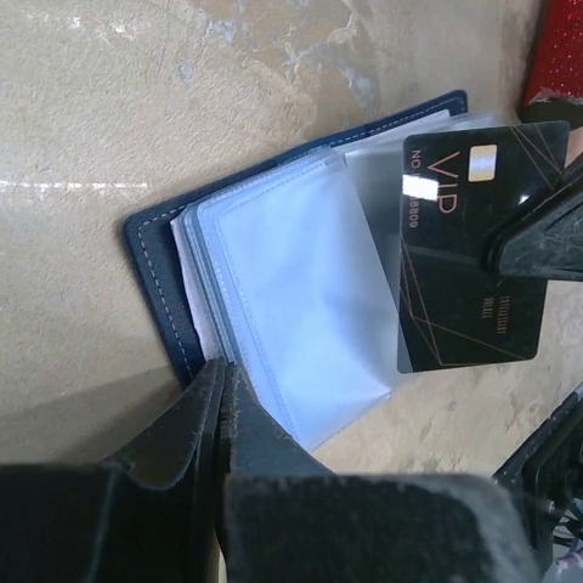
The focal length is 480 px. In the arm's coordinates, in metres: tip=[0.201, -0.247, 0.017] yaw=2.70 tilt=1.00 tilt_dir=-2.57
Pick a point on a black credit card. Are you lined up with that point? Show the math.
Black credit card: at (465, 315)
Spot straight below the gripper: (209, 369)
Error right in the image ≈ 0.081 m
Error up in the image ≈ 0.016 m
Image right, in the arm's axes = (cos(yaw), sin(yaw)) = (cos(2.70), sin(2.70)) = (-0.904, 0.427)
Image up, in the arm's axes = (-sin(yaw), cos(yaw)) = (-0.427, -0.904)
Move = error right * image right + error up * image up = 0.081 * (-0.904, 0.427) + 0.016 * (-0.427, -0.904) = (-0.080, 0.020) m
Target = tip + move = (0.201, -0.247) + (-0.080, 0.020) = (0.121, -0.227) m
Distance to move = sqrt((-0.080)^2 + 0.020^2) = 0.082 m
Lined up (within 0.02 m)? 0.082 >= 0.02, so no
